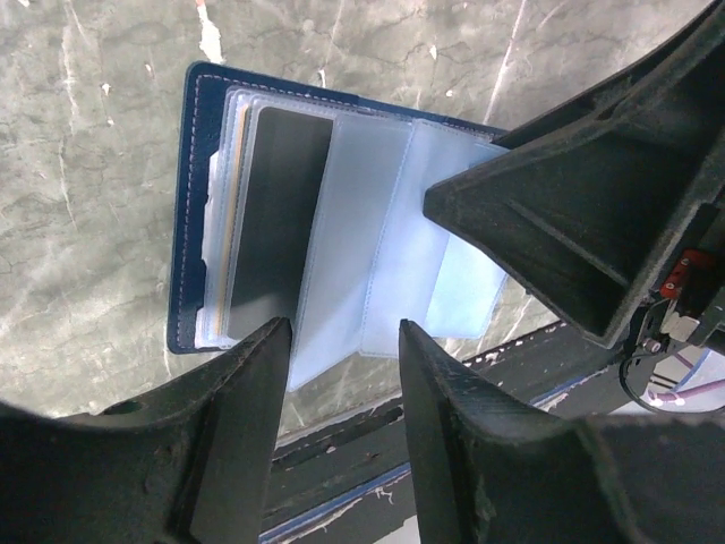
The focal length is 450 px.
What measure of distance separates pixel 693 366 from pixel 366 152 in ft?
1.438

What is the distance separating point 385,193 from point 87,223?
0.101 m

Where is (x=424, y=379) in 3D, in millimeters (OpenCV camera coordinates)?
(13, 22, 92)

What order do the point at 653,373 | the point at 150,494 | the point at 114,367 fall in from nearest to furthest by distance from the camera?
1. the point at 150,494
2. the point at 114,367
3. the point at 653,373

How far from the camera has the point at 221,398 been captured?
3.17 inches

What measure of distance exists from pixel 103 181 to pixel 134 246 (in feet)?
0.076

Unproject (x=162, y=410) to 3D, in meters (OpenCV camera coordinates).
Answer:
(-0.033, 0.022, 0.072)

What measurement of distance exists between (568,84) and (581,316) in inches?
5.30

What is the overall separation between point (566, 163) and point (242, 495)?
0.111 metres

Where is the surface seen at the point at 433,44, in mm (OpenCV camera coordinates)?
(28, -88, 169)

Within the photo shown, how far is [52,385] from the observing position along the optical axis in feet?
0.510

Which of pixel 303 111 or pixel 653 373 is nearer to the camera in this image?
pixel 303 111

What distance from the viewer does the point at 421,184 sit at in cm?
17.0

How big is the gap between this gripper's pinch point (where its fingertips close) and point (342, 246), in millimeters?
36

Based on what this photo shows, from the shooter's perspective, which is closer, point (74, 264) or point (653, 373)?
point (74, 264)

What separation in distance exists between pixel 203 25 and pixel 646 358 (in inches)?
14.81

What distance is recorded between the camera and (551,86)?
0.673 ft

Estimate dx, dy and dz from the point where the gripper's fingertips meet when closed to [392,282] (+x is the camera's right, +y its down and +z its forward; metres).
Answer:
(0.012, -0.016, 0.038)

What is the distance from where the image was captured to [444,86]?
0.179 m

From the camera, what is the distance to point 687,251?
0.398ft

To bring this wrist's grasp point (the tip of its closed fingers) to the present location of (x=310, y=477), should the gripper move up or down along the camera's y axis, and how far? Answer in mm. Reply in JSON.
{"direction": "down", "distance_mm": 89}

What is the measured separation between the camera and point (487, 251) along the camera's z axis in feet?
0.500

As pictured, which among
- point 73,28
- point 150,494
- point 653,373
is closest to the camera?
point 150,494

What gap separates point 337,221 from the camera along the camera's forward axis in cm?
16.3

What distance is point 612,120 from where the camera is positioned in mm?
100

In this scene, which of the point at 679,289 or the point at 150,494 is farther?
the point at 679,289

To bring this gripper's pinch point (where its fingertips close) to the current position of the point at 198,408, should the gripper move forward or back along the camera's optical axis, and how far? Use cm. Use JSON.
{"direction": "back", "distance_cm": 7.7}
